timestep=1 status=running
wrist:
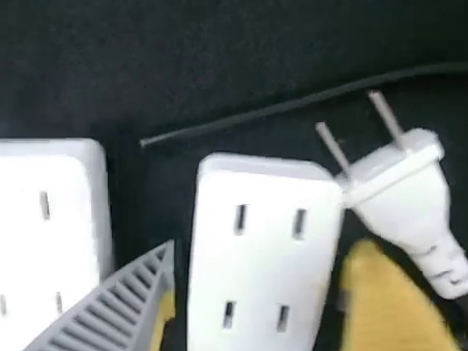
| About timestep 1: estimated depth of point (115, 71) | 0.102 m |
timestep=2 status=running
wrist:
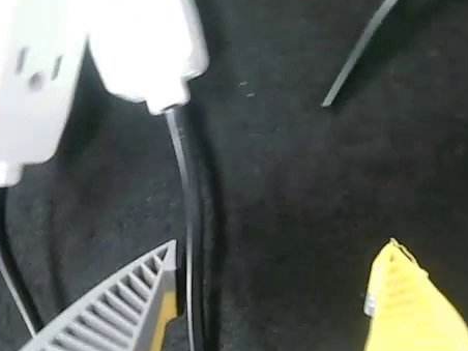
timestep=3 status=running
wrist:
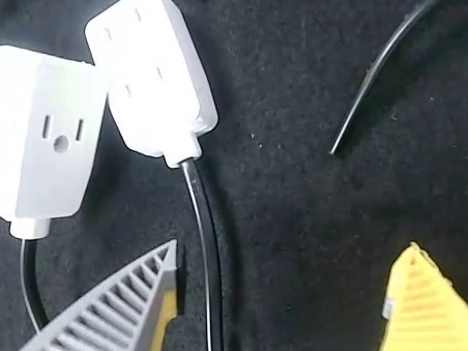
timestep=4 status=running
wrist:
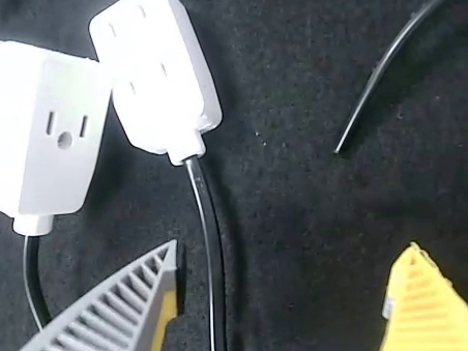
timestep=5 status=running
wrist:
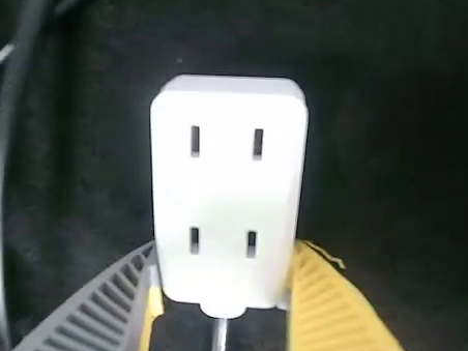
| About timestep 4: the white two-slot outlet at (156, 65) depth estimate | 0.145 m |
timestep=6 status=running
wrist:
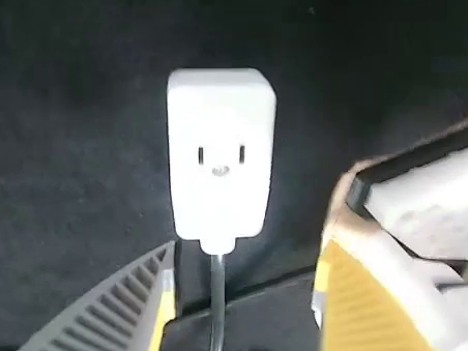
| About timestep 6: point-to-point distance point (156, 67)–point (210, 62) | 0.017 m |
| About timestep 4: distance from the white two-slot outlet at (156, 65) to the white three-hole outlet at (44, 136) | 0.041 m |
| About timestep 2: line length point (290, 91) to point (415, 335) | 0.073 m |
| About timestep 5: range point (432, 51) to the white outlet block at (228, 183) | 0.050 m |
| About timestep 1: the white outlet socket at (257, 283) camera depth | 0.097 m |
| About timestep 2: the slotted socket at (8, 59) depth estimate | 0.124 m |
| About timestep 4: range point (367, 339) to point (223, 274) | 0.045 m |
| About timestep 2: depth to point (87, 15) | 0.132 m |
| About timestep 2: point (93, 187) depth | 0.150 m |
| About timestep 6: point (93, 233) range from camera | 0.167 m |
